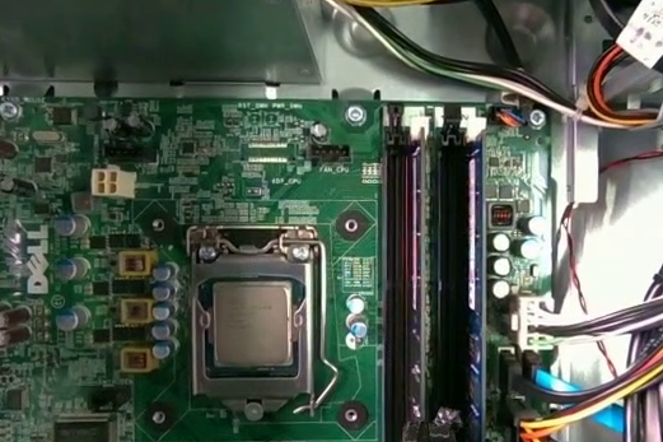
**Ignoring the half of the frame that the part of the grey power supply box seen at x=146, y=9 is in, which half remains to look at, right or left?**
right

**Which way should the motherboard seen at x=185, y=138 slide to reach the farther side edge of the photo, right or left?**
right

**If the wrist turned the camera toward the motherboard seen at x=185, y=138, would it be turning right or left?**
left

